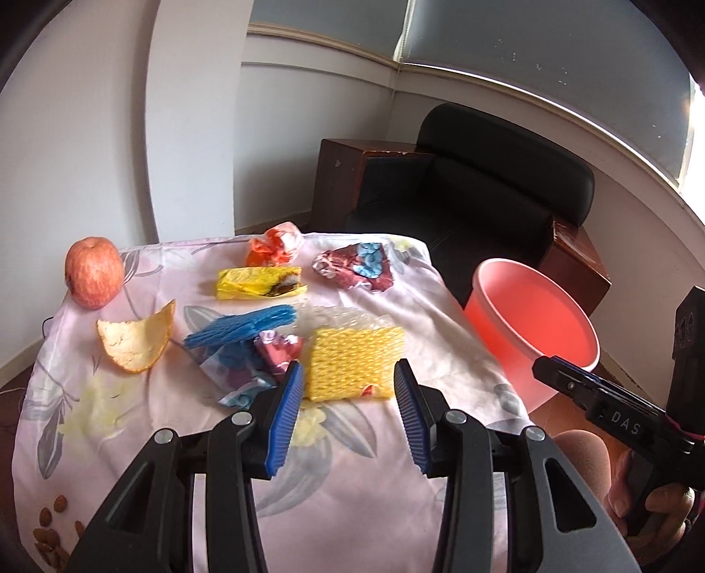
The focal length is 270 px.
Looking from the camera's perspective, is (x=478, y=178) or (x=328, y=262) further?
(x=478, y=178)

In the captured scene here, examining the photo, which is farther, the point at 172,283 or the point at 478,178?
the point at 478,178

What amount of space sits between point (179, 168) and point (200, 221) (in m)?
0.203

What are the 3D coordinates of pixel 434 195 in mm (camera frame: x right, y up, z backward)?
(345, 425, -1025)

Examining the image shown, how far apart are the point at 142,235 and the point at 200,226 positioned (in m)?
0.227

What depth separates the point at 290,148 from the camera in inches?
42.34

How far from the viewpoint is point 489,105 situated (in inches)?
35.37

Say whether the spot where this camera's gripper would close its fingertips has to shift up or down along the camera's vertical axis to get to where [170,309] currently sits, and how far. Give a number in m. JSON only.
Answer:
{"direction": "up", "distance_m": 0.026}

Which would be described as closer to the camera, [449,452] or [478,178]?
[449,452]

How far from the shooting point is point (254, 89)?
0.761 meters

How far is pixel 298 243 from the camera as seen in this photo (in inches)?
11.63

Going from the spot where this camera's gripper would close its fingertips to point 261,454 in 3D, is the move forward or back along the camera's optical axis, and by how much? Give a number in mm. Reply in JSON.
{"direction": "back", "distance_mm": 67}

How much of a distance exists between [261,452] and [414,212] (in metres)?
0.902

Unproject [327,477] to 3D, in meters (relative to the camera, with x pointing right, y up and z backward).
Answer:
(-0.016, -0.125, -0.160)

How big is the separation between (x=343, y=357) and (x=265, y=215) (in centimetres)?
118.6

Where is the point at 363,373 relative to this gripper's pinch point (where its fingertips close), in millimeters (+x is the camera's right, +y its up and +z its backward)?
(11, -23, -73)

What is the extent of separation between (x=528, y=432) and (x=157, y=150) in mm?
849

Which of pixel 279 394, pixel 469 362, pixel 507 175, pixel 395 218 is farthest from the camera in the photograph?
pixel 507 175

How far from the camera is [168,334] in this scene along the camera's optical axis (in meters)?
0.195

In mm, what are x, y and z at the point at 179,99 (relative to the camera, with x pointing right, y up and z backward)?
(-447, 524, -459)

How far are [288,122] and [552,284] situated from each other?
113.4cm

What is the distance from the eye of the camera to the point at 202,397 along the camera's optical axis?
0.184 meters

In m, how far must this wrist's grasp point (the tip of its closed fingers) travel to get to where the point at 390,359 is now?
0.090

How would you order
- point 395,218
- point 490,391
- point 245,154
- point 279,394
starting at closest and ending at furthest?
point 279,394 → point 490,391 → point 395,218 → point 245,154

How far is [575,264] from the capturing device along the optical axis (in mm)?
436

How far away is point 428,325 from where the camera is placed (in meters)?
0.287

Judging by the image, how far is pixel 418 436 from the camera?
0.251 ft
